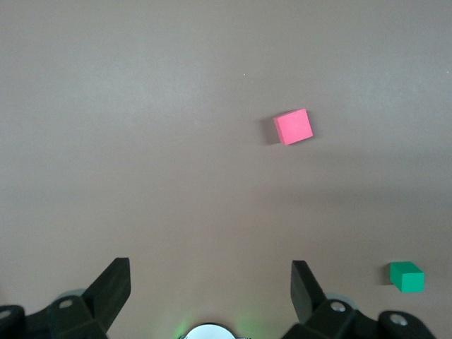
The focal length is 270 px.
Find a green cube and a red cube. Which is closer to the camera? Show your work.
Green cube: pixel (407, 276), depth: about 62.8 cm
Red cube: pixel (293, 127), depth: about 55.9 cm
Compare the depths: 55.9 < 62.8
Closer to the camera: red cube
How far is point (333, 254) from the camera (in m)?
0.674
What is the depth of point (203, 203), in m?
0.660
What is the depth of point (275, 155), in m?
0.630
